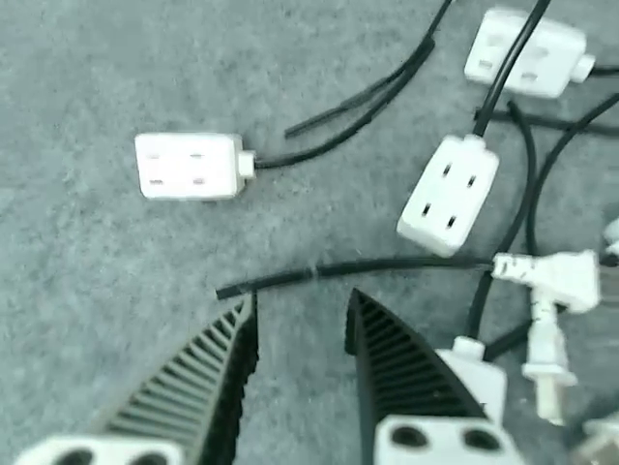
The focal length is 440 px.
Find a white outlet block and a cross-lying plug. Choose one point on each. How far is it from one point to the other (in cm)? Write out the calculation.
White outlet block: at (189, 166), depth ≈ 21.1 cm
Cross-lying plug: at (556, 276), depth ≈ 17.9 cm
Offset across the image ≈ 16.6 cm
Depth offset = 21.1 − 17.9 = 3.2 cm
Distance = √(offset across the image² + depth offset²) = √(16.6² + 3.2²) = 16.9 cm
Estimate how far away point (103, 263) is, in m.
0.22
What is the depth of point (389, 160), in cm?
22.7
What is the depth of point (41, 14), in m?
0.29
